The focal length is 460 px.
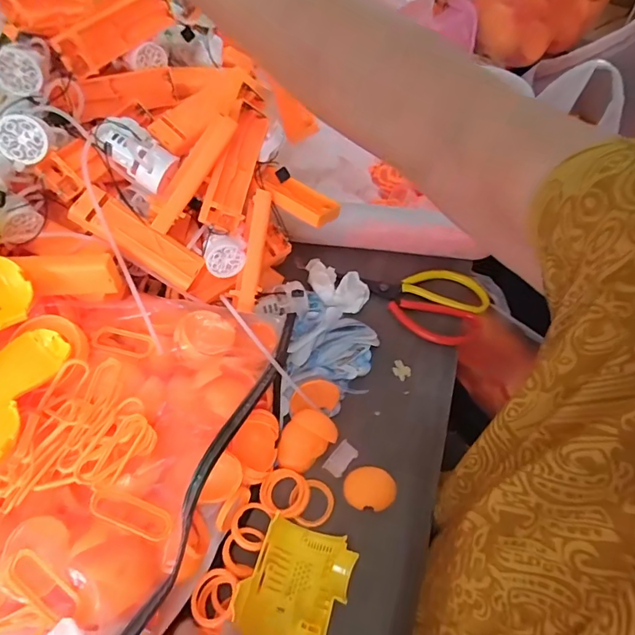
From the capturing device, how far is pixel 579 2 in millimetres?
739

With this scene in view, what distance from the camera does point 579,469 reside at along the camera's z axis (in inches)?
8.74

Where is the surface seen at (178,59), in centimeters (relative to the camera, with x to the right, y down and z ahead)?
(-15.5, -28.7, 51.5)

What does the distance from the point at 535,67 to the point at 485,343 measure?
0.48m

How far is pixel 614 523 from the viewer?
19.3 cm

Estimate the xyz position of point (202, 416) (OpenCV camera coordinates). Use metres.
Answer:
(-0.085, 0.073, 0.340)

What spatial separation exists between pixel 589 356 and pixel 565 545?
0.303 feet

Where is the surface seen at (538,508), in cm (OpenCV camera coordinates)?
(11.2, 9.7, 23.4)

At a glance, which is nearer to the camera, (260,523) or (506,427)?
(506,427)

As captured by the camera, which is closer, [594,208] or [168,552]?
[594,208]

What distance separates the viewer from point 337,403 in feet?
1.33

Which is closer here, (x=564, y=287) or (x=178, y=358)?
(x=564, y=287)

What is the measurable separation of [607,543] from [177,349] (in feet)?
1.00

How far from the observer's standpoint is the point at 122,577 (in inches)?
11.03

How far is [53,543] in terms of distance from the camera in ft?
0.93

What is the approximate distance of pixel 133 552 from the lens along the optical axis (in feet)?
0.95

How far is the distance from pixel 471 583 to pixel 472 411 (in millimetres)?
469

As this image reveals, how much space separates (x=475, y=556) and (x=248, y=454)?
17.9 centimetres

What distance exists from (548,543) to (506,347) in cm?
50.1

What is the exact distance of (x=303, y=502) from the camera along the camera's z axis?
0.37m

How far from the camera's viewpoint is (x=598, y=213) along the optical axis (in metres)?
0.22

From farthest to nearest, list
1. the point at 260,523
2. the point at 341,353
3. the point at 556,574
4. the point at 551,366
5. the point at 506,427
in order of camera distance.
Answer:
the point at 341,353 → the point at 260,523 → the point at 506,427 → the point at 551,366 → the point at 556,574

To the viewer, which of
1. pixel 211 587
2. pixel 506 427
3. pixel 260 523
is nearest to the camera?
pixel 506 427
